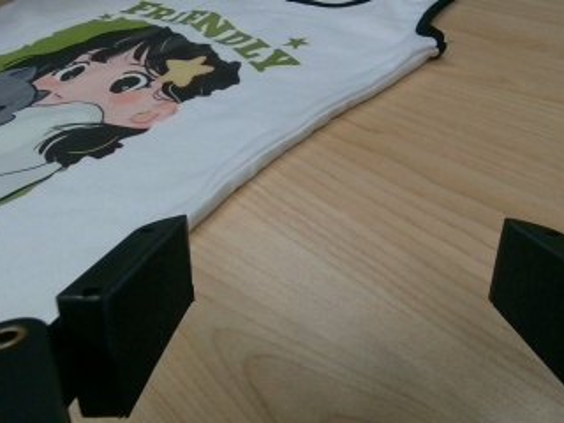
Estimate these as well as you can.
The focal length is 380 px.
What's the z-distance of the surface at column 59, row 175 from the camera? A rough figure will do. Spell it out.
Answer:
nineteen centimetres
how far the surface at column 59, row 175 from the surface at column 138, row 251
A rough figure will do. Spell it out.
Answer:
thirteen centimetres
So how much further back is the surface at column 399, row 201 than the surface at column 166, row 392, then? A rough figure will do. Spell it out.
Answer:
five centimetres
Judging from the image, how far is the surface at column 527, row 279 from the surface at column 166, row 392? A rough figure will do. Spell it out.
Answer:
ten centimetres
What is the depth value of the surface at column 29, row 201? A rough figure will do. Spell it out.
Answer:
eighteen centimetres
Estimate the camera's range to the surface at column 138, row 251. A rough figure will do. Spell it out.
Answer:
eight centimetres
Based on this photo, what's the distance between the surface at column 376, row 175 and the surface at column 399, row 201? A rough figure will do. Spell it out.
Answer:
two centimetres
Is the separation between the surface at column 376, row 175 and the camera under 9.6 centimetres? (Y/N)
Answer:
N
